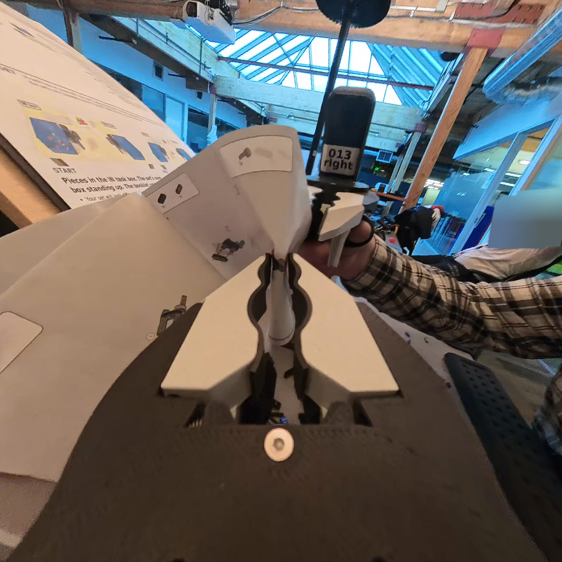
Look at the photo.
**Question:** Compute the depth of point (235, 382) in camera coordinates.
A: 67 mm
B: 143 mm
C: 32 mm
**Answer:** A

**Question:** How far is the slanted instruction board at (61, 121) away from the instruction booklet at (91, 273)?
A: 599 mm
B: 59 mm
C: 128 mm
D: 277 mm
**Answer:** C

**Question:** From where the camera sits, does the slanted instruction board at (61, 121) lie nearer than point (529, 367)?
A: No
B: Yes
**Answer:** B

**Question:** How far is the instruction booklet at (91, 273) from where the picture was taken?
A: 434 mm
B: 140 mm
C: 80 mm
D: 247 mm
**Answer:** B

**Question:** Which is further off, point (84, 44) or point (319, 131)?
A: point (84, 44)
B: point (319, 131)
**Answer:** A

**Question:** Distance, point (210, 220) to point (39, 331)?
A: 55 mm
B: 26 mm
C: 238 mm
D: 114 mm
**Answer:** D

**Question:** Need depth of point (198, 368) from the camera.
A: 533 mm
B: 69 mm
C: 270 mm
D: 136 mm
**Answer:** B

